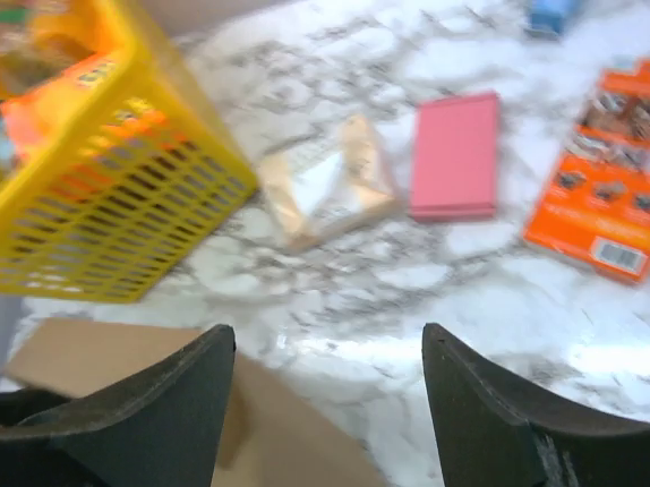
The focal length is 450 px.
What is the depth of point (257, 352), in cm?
49.1
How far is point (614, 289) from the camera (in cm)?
36.5
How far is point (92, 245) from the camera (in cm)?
48.1
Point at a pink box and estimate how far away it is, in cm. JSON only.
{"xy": [453, 172], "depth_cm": 42.1}
